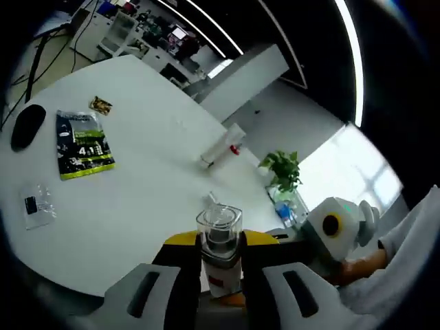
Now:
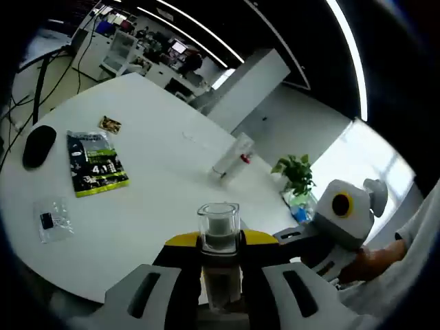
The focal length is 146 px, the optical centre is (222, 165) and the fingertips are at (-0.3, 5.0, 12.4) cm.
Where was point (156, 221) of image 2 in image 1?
[142, 208]
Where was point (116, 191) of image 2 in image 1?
[102, 174]
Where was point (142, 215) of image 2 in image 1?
[127, 201]
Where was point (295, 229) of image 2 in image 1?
[284, 231]
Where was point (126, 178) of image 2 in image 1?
[113, 161]
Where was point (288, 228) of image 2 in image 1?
[277, 228]
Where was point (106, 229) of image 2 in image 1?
[90, 215]
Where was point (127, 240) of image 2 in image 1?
[112, 227]
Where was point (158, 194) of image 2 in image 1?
[144, 179]
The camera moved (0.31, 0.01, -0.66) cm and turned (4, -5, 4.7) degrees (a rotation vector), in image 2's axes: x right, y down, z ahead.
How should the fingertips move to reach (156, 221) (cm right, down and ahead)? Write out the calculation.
Match in image 1: (142, 208)
Lens distortion: too large to triangulate
Depth: about 22.7 cm
Right of the camera: about -11.7 cm
Down from the camera: about 10.0 cm
From the fingertips = (right, down, depth) - fingertips = (-11.7, 10.0, 22.7) - (-0.3, 5.0, 12.4) = (-11.4, 5.0, 10.3) cm
Between the fingers? no
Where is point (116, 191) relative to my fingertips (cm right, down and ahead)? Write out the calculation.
Match in image 1: (102, 174)
Lens distortion: too large to triangulate
Depth: about 20.5 cm
Right of the camera: about -18.7 cm
Down from the camera: about 4.6 cm
From the fingertips = (right, down, depth) - fingertips = (-18.7, 4.6, 20.5) - (-0.3, 5.0, 12.4) = (-18.4, -0.4, 8.1) cm
Between the fingers? no
